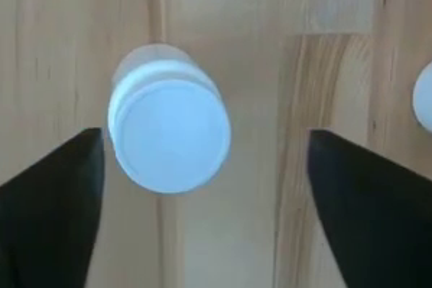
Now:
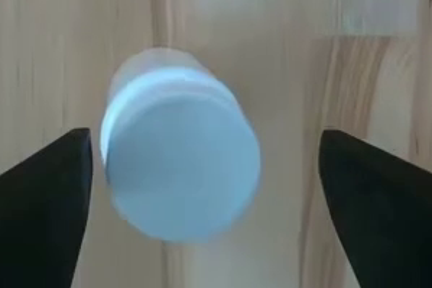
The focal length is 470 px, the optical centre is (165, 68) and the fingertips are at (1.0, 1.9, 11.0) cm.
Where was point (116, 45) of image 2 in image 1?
[118, 42]
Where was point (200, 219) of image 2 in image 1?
[185, 179]
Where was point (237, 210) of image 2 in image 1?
[213, 172]
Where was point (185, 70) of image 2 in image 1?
[176, 62]
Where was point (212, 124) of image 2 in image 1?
[197, 107]
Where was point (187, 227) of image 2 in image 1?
[175, 185]
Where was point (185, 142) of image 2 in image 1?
[175, 120]
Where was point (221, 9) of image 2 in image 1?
[206, 11]
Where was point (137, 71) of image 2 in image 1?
[137, 64]
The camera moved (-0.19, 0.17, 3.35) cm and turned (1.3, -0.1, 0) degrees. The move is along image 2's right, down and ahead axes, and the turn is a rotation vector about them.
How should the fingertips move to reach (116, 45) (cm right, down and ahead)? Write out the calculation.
Same point in image 1: (118, 42)
Lens distortion: small
With the camera's turn undone = (118, 42) rotated by (-1.3, 0.1, 0) degrees = (119, 53)
Disparity in y = 53 - 45 = 8 px, too small to triangulate
Depth by eye ≈ 17.1 cm
Right of the camera = (x - centre x) × depth / focal length = (116 - 165) × 17.1 / 470 = -1.8 cm
Down from the camera = (y - centre y) × depth / focal length = (45 - 68) × 17.1 / 470 = -0.8 cm
From the fingertips = (right, down, depth) - fingertips = (-1.8, -0.8, 17.1) - (1.0, 1.9, 11.0) = (-2.8, -2.7, 6.1) cm
Would the fingertips close on that exact spot? no
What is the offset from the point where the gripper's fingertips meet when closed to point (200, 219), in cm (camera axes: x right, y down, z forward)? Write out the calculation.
Same point in image 1: (185, 179)
Lens distortion: small
With the camera's turn undone = (185, 179) rotated by (-1.3, 0.1, 0) degrees = (186, 190)
Disparity in y = 190 - 219 = -29 px
Pixels from centre = 190 - 68 = 122 px
Depth = (focal length × move down - pixels from centre × move ahead) / disparity = (470 × 0.17 - 122 × 3.35) / (-29) = (79.9 - 408.7) / (-29) = -328.8 / (-29) = 11.3 cm
Right of the camera = (x - centre x) × depth / focal length = (200 - 165) × 11.3 / 470 = 0.8 cm
Down from the camera = (y - centre y) × depth / focal length = (219 - 68) × 11.3 / 470 = 3.6 cm
From the fingertips = (right, down, depth) - fingertips = (0.8, 3.6, 11.3) - (1.0, 1.9, 11.0) = (-0.2, 1.7, 0.3) cm
Would the fingertips close on that exact spot? maybe
